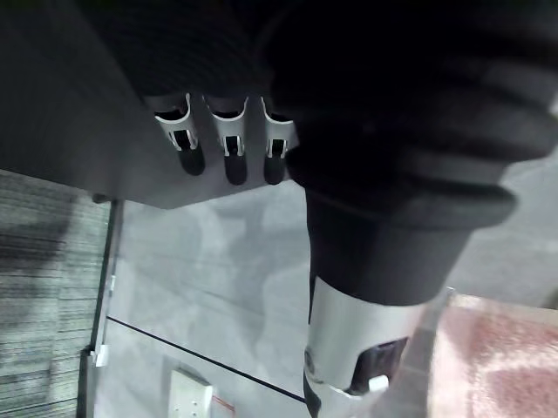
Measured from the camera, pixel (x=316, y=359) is 0.08 m away.
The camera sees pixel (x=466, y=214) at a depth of 0.05 m.
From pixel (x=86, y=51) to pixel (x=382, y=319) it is 0.16 m.
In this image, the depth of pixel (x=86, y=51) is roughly 0.12 m.
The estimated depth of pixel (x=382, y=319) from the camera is 0.06 m.
